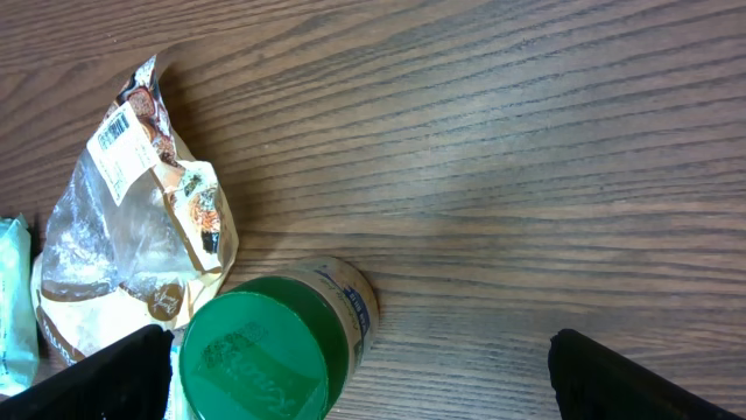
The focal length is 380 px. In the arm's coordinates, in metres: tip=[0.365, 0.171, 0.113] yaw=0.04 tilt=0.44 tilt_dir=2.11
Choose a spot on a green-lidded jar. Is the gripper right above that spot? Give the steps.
Green-lidded jar: at (278, 337)
Going straight down, the gripper lands at: (418, 261)
Error right in the image ≈ -0.045 m
Error up in the image ≈ -0.017 m
Image right, in the arm's axes = (cos(yaw), sin(yaw)) = (cos(0.04), sin(0.04)) = (0.999, 0.040)
Image up, in the arm's axes = (-sin(yaw), cos(yaw)) = (-0.040, 0.999)
Move = error right × image right + error up × image up = -0.045 × (0.999, 0.040) + (-0.017) × (-0.040, 0.999) = (-0.044, -0.019) m
New position = tip + move = (0.365, 0.171) + (-0.044, -0.019) = (0.321, 0.152) m
Length of the move = √((-0.044)² + (-0.019)²) = 0.048 m
Lined up (within 0.02 m)? 0.048 ≥ 0.02, so no
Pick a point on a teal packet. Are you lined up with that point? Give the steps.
Teal packet: at (25, 321)
Going straight down, the gripper lands at: (418, 261)
Error right in the image ≈ -0.279 m
Error up in the image ≈ -0.055 m
Image right, in the arm's axes = (cos(yaw), sin(yaw)) = (cos(0.04), sin(0.04)) = (0.999, 0.040)
Image up, in the arm's axes = (-sin(yaw), cos(yaw)) = (-0.040, 0.999)
Move = error right × image right + error up × image up = -0.279 × (0.999, 0.040) + (-0.055) × (-0.040, 0.999) = (-0.277, -0.066) m
New position = tip + move = (0.365, 0.171) + (-0.277, -0.066) = (0.088, 0.105) m
Length of the move = √((-0.277)² + (-0.066)²) = 0.285 m
Lined up (within 0.02 m)? 0.285 ≥ 0.02, so no
